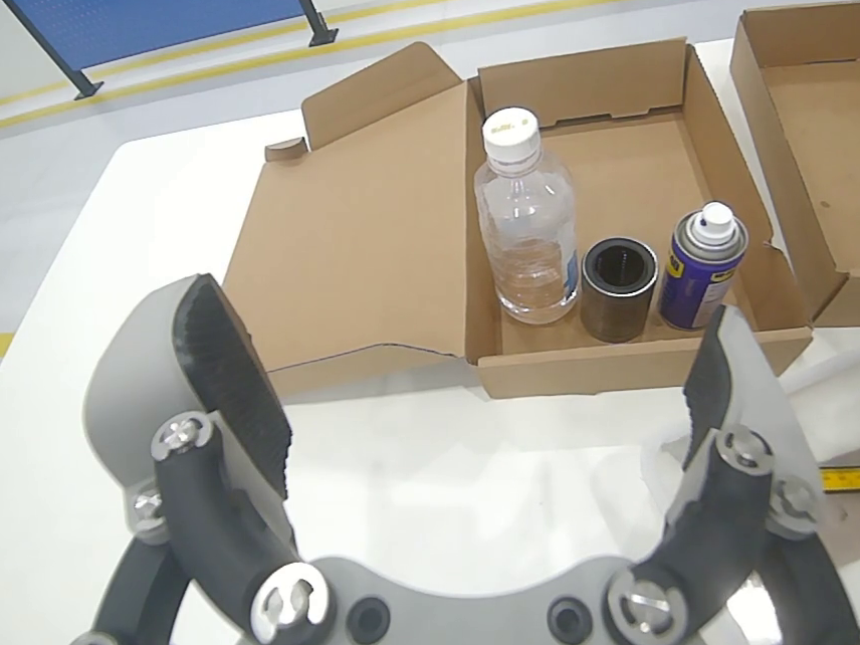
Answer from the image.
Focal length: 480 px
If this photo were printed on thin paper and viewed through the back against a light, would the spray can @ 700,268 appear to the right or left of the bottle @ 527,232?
Left.
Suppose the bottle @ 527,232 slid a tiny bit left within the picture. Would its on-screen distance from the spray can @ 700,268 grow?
Yes.
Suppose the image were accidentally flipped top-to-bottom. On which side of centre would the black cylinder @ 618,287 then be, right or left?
Right.
